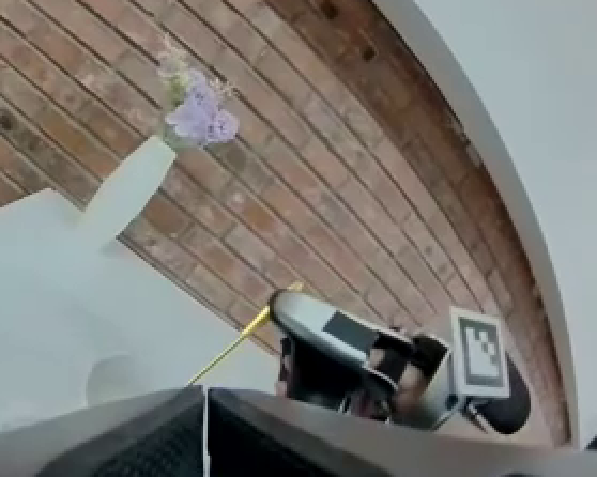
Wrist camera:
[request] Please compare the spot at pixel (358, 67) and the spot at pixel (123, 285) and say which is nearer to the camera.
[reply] The spot at pixel (123, 285) is closer to the camera.
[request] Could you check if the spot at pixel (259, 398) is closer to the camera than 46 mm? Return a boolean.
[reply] False
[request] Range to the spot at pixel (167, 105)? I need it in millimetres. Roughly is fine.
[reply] Maybe 414 mm.
